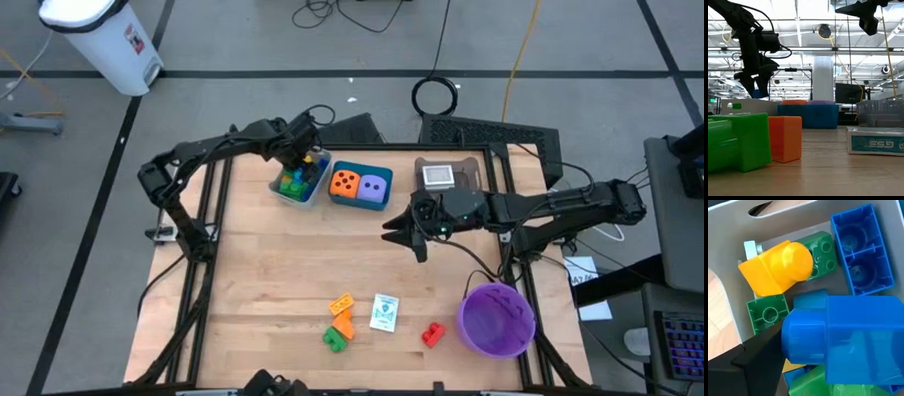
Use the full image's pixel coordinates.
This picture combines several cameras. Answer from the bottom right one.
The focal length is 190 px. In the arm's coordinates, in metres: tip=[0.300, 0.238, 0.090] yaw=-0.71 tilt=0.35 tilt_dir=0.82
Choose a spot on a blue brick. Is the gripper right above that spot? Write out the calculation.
Blue brick: pixel (857, 338)
Spot straight below the gripper: (838, 325)
Error right in the picture: about 0.005 m
Error up in the picture: about 0.000 m
Picture right, in the arm's axes = (cos(yaw), sin(yaw)) = (cos(-0.71), sin(-0.71)) = (0.758, -0.652)
Picture up, in the arm's axes = (-sin(yaw), cos(yaw)) = (0.652, 0.758)
Move = error right * picture right + error up * picture up = 0.005 * (0.758, -0.652) + 0.000 * (0.652, 0.758) = (0.004, -0.003) m
New position = tip + move = (0.300, 0.238) + (0.004, -0.003) = (0.304, 0.235) m
Length of the move = sqrt(0.004^2 + (-0.003)^2) = 0.005 m
Lined up (within 0.02 m)? 0.005 < 0.02, so yes
